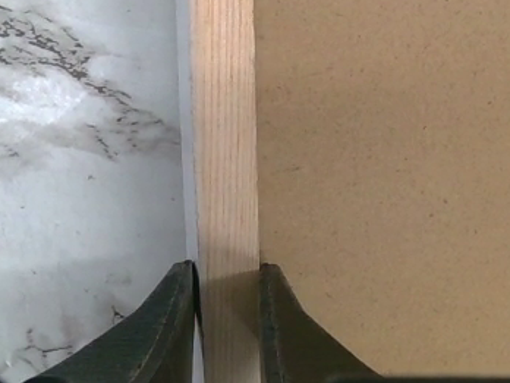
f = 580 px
Q1. Would you say the brown backing board near (488,21) is left or right of the gripper? Answer in a sentence.
A1. The side of the gripper that the brown backing board near (488,21) is on is the right.

Q2. How much distance separates the camera from the brown backing board near (488,21)? Answer in a sentence.
A2. Looking through the camera, the brown backing board near (488,21) is about 6.0 in away.

